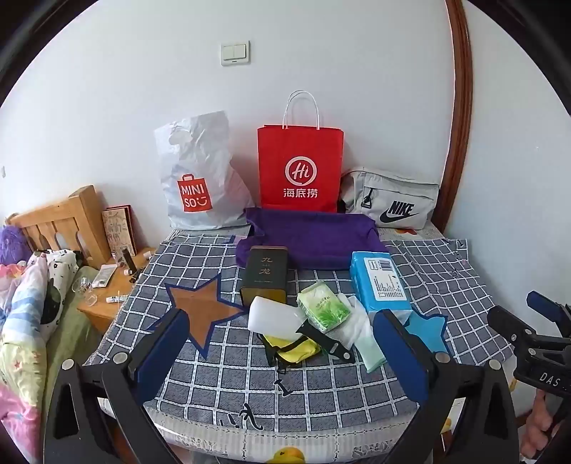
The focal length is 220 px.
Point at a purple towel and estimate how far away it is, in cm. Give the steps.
Position in the image: (320, 240)
Edges: (247, 237), (380, 241)
Size in the image = √((380 - 247)² + (241 - 237)²) = 133 px
True size ≈ 33.8 cm
Depth = focal length × true size / size in the image = 220 × 33.8 / 133 = 55.9 cm
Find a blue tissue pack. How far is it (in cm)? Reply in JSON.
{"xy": [377, 284], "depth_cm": 37.1}
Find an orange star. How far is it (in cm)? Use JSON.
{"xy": [207, 309], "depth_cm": 38.8}
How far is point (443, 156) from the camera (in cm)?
63.2
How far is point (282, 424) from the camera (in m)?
0.225
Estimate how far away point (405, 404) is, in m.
0.230
